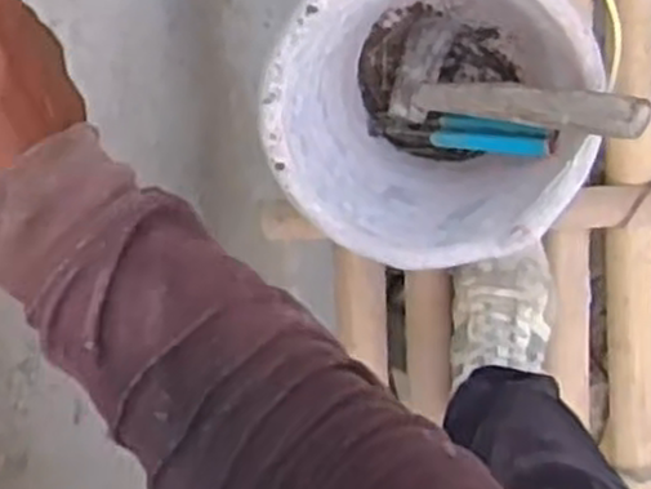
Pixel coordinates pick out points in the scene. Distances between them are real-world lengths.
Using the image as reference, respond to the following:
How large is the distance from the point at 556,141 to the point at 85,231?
0.56m

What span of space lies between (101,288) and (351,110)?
0.62 metres

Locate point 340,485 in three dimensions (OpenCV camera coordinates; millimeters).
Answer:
(7, 84, 364)

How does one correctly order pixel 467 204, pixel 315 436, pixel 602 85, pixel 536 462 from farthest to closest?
pixel 467 204
pixel 602 85
pixel 536 462
pixel 315 436

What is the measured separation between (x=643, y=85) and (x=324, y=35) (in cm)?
33.3

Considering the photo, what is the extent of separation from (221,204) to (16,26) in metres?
0.99

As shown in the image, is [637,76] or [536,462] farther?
[637,76]

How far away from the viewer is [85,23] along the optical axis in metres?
0.85

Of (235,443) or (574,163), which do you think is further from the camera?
(574,163)

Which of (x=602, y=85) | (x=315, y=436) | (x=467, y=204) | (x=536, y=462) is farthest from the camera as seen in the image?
(x=467, y=204)

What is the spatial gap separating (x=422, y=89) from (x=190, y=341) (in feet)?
1.93

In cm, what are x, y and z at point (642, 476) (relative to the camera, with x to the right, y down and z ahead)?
(34.7, 25.3, 107.7)

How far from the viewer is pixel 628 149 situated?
1.00m

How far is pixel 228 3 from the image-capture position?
145.6cm

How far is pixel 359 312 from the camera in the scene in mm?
1089

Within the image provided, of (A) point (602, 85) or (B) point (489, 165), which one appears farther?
(B) point (489, 165)

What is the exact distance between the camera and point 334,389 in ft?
1.27

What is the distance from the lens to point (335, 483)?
14.35 inches

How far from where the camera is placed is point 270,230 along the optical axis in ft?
3.54

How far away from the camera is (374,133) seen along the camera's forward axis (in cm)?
99.3

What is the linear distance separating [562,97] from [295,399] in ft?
1.57

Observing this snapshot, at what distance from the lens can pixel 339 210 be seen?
0.89 meters

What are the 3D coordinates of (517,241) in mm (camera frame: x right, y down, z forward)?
(165, -2, 833)
